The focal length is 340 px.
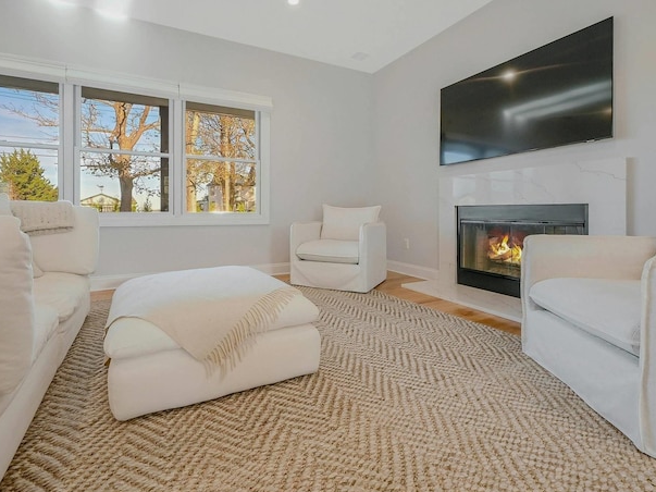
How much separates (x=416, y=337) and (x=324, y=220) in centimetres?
201

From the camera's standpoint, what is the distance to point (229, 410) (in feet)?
3.96

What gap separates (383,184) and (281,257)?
5.23 ft

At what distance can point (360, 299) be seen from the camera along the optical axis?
2749 mm

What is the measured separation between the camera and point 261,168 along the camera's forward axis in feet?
12.7

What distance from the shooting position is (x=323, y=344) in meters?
1.80

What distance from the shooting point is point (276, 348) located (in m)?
1.34

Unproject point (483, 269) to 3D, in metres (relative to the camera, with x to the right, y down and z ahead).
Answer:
(1.43, 0.21, 3.11)

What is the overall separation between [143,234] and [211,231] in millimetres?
646

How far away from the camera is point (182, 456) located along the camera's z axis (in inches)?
38.5

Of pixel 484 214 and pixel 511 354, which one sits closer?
pixel 511 354

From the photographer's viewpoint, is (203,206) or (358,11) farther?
(203,206)

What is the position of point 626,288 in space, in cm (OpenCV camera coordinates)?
(111, 16, 126)

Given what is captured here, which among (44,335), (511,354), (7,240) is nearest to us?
(7,240)

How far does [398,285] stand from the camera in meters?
3.29

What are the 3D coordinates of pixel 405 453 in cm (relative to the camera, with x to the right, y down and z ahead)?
(22, 60, 98)

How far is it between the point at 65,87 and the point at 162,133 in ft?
2.72

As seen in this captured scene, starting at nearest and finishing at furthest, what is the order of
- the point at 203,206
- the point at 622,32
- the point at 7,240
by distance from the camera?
the point at 7,240
the point at 622,32
the point at 203,206

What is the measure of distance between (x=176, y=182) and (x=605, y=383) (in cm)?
358

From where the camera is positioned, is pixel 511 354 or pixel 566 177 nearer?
pixel 511 354

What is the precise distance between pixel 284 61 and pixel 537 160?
113 inches

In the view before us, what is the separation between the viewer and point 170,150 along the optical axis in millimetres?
3462

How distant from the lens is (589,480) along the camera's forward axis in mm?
876
